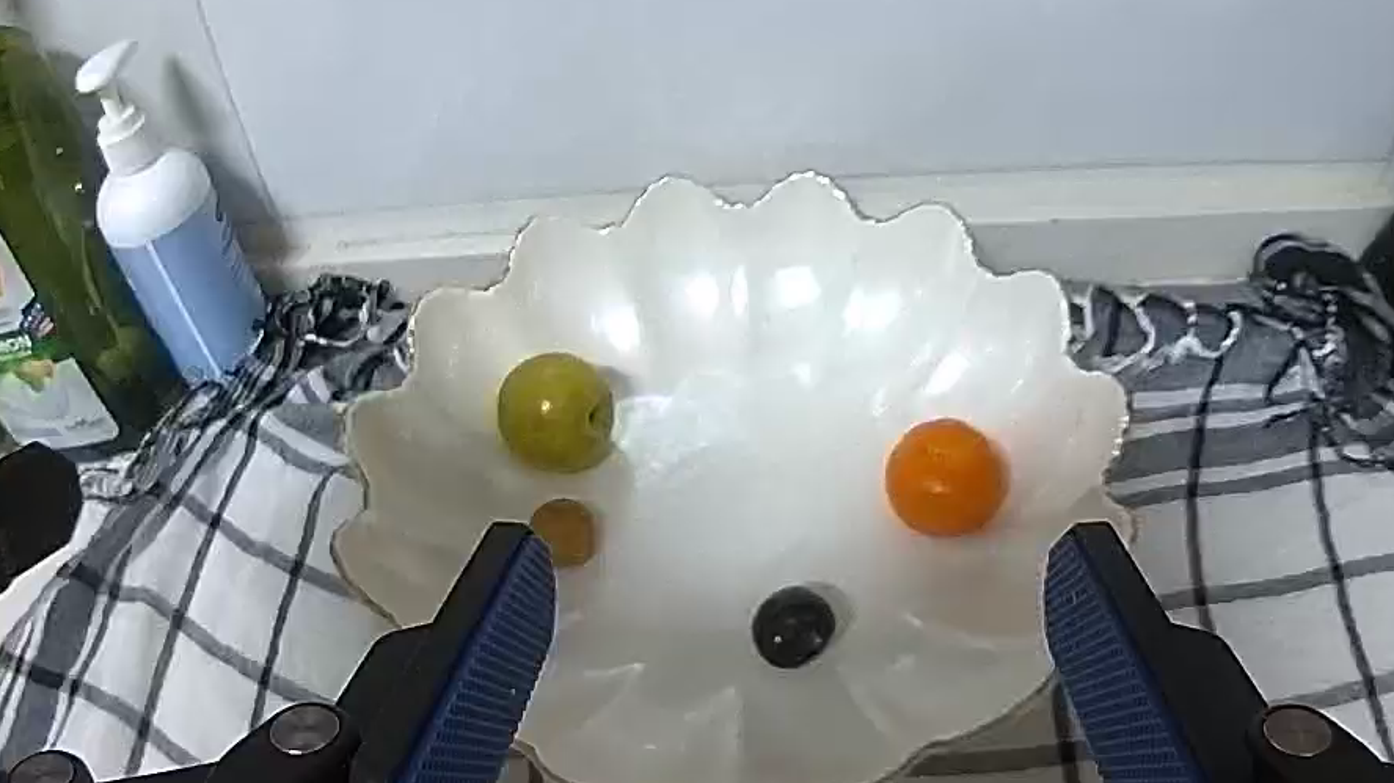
If an object sitting exactly at the photo's centre swapped places with the checked cloth @ column 1321, row 512, which way would that object move, right or left? right
If I poke the orange @ column 945, row 476 on its right side, will it slide toward the centre of the photo? yes
